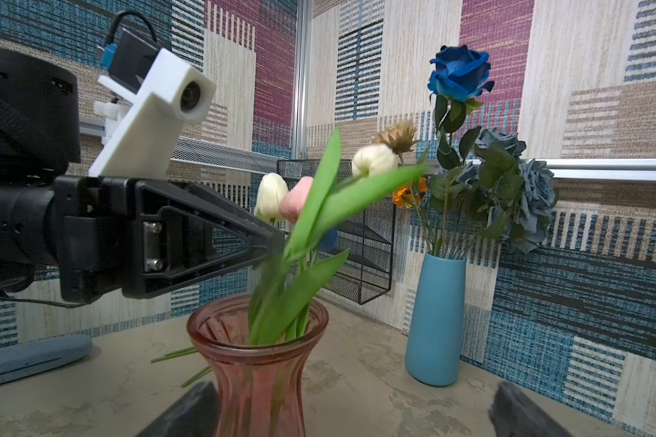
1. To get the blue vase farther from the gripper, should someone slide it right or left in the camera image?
right
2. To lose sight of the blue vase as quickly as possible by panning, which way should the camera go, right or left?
left
